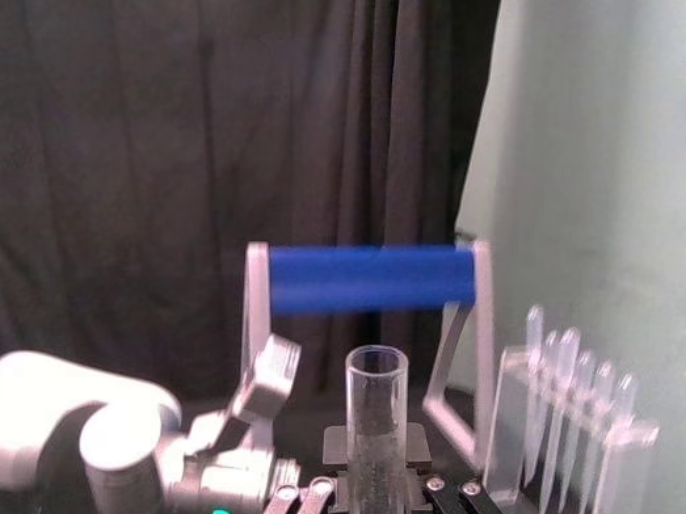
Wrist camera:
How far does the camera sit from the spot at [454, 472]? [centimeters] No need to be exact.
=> 66 centimeters
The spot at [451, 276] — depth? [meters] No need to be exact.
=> 0.65 meters
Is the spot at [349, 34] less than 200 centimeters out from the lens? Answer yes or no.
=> yes
